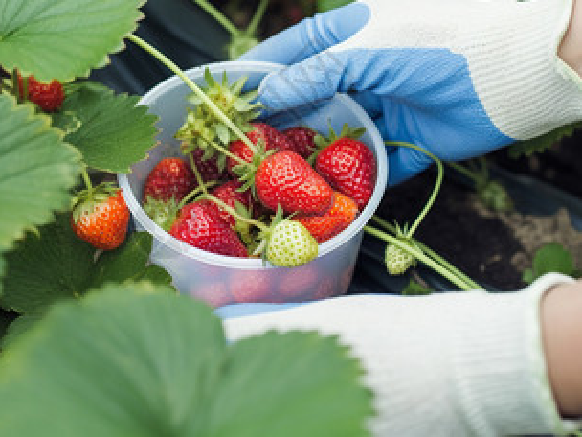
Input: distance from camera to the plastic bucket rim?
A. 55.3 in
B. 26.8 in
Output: B
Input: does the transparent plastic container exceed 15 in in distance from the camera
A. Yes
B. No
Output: A
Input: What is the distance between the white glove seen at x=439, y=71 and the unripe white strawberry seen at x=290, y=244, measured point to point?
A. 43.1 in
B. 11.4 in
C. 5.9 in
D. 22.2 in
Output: C
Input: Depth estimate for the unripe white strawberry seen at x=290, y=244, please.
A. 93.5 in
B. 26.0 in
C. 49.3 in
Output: B
